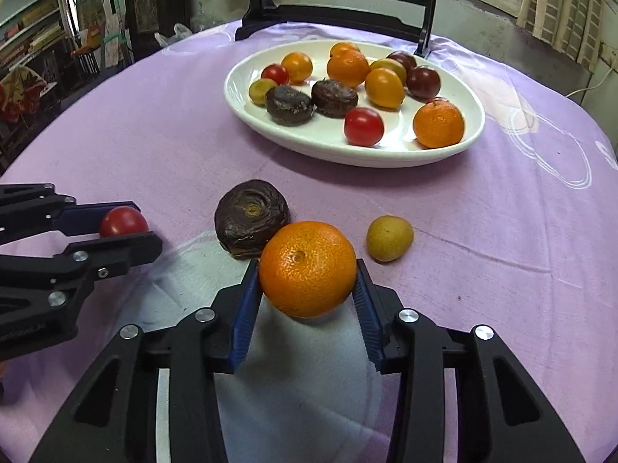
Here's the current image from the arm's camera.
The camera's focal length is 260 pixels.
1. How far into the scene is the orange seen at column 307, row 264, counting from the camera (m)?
0.10 m
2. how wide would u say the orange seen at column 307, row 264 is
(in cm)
4 cm
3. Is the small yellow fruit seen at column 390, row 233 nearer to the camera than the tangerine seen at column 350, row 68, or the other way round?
the small yellow fruit
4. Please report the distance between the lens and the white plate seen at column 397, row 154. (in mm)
148 mm
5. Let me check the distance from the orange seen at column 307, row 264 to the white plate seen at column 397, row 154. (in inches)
3 in
